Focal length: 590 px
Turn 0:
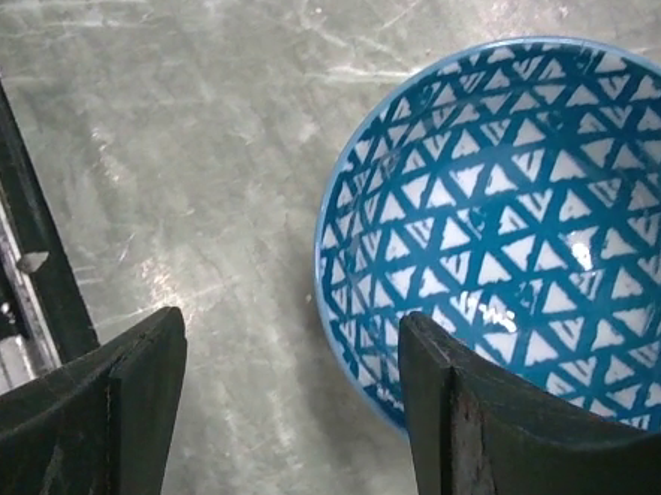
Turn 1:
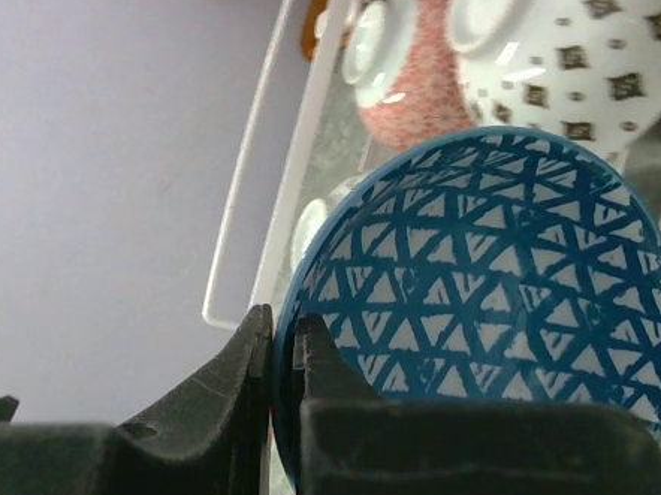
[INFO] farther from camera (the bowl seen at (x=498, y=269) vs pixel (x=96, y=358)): pixel (x=96, y=358)
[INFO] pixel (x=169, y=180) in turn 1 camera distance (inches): 28.9
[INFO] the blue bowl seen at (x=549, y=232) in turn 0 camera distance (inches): 7.8
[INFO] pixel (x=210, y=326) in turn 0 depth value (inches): 8.6
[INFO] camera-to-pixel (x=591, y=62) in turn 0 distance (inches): 6.2
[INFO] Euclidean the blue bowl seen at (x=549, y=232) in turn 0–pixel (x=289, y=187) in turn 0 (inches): 3.6
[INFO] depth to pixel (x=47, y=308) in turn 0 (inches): 9.1
